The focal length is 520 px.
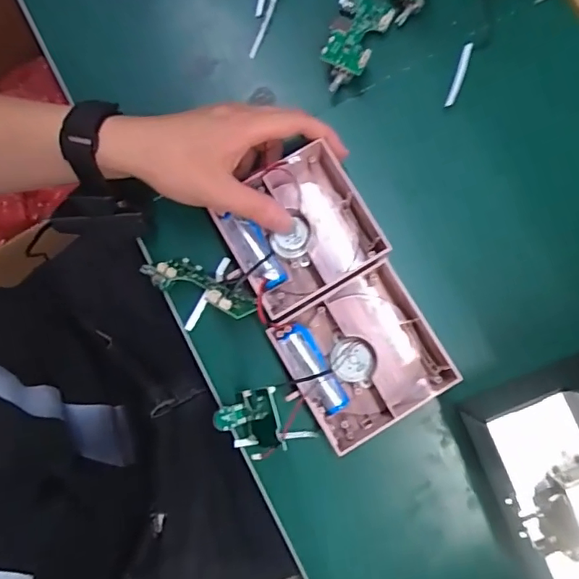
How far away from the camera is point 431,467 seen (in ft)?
1.306

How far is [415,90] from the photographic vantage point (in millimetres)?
453

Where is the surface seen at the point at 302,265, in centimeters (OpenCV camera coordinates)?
(1.1, -1.9, 40.2)

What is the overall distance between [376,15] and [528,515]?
15.54 inches

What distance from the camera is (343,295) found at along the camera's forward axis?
406 mm

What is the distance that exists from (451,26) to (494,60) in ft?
0.161

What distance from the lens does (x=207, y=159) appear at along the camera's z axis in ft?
1.190

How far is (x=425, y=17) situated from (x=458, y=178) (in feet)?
0.541

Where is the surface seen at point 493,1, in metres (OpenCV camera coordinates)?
(0.177, -0.249, 0.425)

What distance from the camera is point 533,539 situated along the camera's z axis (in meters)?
0.323

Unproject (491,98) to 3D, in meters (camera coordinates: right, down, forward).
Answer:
(0.188, -0.178, 0.464)

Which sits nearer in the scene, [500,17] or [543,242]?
[500,17]

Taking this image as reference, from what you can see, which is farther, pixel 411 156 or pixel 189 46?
pixel 189 46

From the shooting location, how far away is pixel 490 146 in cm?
50.1

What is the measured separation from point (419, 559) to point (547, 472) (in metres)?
0.147

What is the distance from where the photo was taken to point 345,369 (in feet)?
1.217

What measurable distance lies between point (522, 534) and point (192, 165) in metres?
0.323

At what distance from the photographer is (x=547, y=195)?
0.519 metres

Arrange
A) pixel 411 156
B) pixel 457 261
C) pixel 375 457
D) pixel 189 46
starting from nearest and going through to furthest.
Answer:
pixel 375 457 < pixel 411 156 < pixel 457 261 < pixel 189 46

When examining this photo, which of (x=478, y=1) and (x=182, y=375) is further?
(x=182, y=375)

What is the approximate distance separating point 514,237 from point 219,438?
14.78 inches

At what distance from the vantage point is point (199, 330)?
42.1 centimetres

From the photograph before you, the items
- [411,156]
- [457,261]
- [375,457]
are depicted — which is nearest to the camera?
[375,457]
